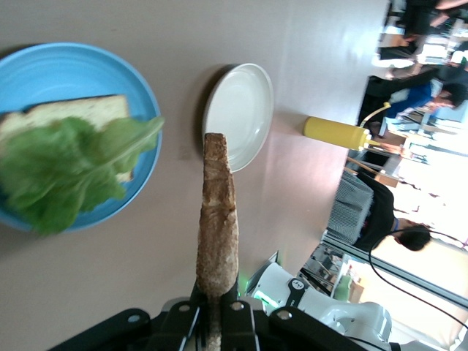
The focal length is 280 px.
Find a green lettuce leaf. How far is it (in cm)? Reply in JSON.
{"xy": [61, 167], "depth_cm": 27.9}
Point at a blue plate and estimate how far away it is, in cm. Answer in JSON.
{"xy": [41, 73], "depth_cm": 26.7}
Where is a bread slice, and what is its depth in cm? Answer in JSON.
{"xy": [98, 110], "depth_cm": 31.4}
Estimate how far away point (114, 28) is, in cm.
31.2
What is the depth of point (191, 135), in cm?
46.6
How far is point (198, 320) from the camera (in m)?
0.118
